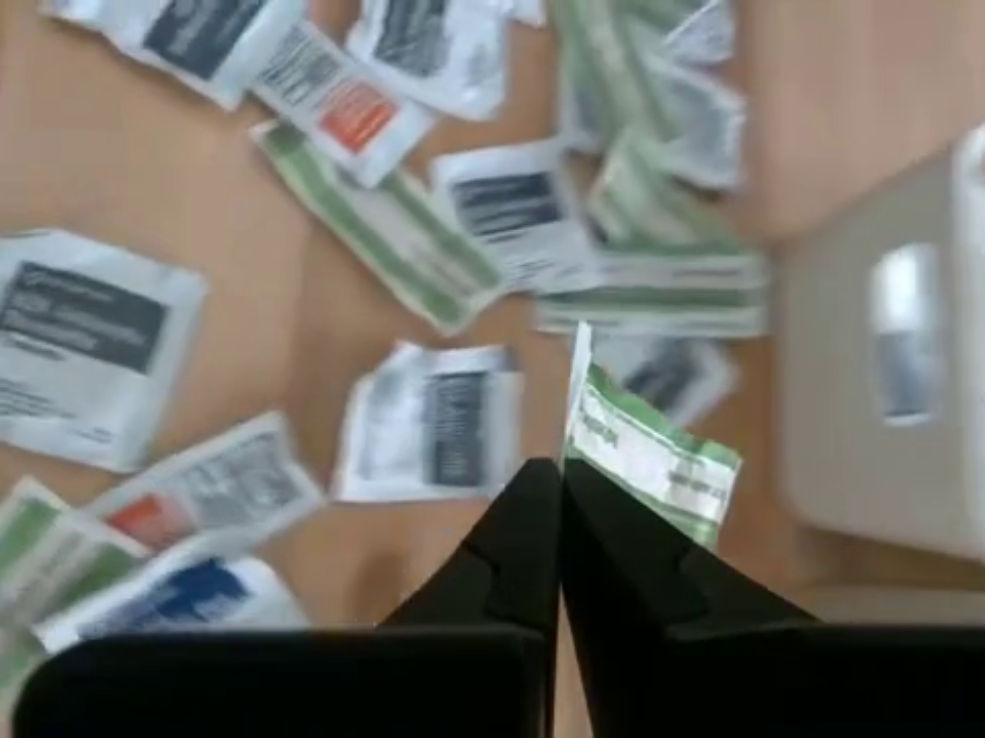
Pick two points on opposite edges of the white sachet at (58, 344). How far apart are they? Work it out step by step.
Actual size ≈ 5.5 cm
Edge pixels: (25, 447), (92, 240)
Size in the image = √((92 - 25)² + (447 - 240)²) = 218 px
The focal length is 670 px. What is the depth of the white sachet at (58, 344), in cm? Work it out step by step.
Distance from the camera = focal length · actual size / size in the image = 670 · 5.5 / 218 = 16.9 cm
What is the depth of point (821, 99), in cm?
29.9
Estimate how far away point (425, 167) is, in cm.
21.5
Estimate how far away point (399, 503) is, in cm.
19.6
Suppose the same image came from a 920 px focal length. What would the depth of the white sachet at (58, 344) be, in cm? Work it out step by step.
Distance from the camera = focal length · actual size / size in the image = 920 · 5.5 / 218 = 23.2 cm
